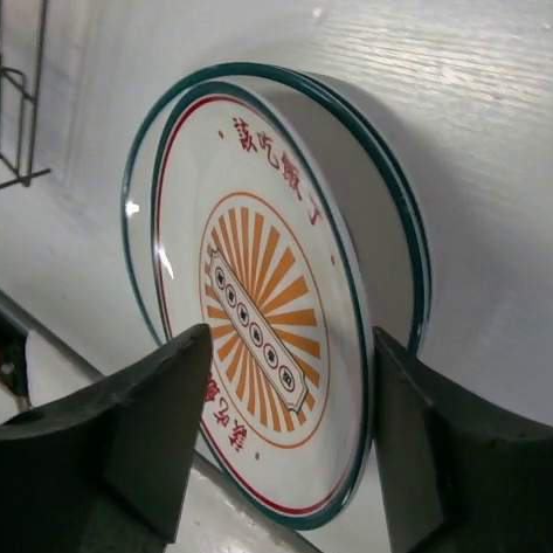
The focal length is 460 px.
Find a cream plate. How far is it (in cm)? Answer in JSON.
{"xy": [255, 257], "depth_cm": 18.1}
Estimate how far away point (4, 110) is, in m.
0.355
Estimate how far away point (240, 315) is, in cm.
19.7
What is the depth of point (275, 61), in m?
0.203
